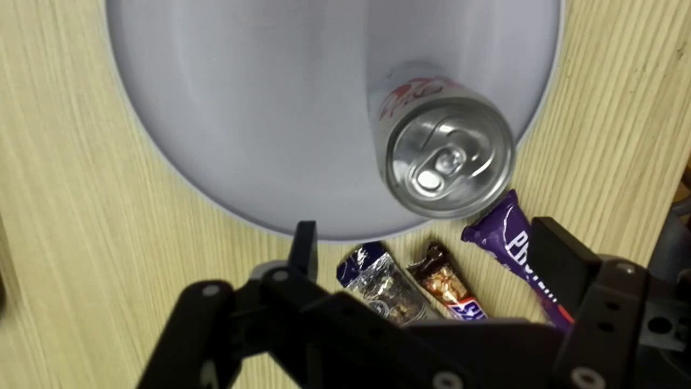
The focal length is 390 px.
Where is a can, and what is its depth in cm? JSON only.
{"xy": [445, 145], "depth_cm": 15.7}
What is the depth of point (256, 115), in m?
0.264
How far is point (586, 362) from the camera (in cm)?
7.2
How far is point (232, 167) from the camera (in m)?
0.277
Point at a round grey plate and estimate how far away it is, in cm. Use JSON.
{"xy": [248, 72], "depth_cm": 25.3}
